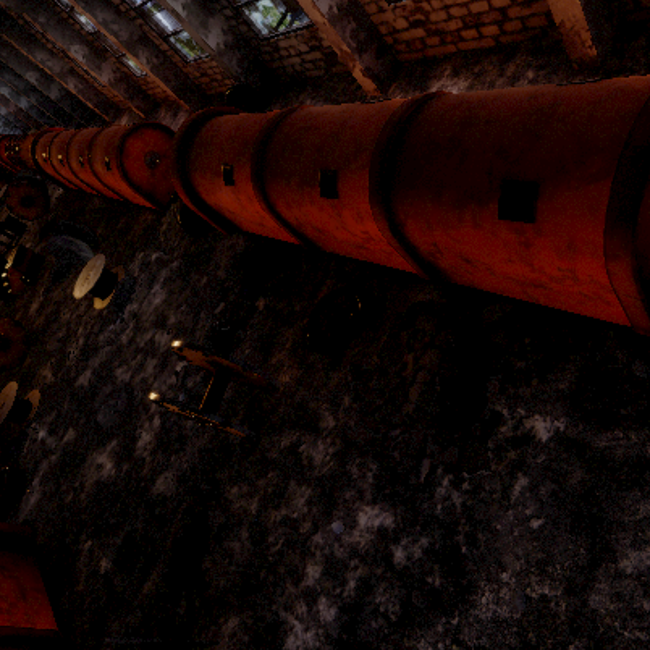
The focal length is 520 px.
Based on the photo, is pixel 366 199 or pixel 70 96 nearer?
pixel 366 199

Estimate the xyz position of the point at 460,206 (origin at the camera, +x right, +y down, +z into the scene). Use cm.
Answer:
(148, -133, 593)

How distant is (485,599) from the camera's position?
5.61 m

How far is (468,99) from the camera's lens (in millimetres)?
6196

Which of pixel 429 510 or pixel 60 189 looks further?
pixel 60 189

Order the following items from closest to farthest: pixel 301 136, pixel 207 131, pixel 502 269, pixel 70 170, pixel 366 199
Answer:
pixel 502 269 → pixel 366 199 → pixel 301 136 → pixel 207 131 → pixel 70 170

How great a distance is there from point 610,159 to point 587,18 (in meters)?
3.88

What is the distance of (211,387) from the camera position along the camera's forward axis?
8.37 meters

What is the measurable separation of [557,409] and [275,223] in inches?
237

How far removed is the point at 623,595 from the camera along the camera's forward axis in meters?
4.96

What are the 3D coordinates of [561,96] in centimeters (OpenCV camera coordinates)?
(231, -225, 532)

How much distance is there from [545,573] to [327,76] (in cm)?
1183

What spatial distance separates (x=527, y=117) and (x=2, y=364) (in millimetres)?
17833

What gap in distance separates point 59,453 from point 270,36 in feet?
38.9

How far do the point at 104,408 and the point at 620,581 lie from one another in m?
11.3

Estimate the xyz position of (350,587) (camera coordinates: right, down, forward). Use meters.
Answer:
(0.29, 3.33, 6.55)

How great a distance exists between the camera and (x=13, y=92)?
32.2 m

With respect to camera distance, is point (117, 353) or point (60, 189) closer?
point (117, 353)

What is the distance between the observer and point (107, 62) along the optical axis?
19.5 m

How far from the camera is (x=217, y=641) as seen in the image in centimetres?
739

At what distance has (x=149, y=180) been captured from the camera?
49.7ft

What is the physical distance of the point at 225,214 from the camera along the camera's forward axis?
1147 cm

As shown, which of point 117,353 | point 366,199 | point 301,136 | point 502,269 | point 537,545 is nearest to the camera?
point 537,545
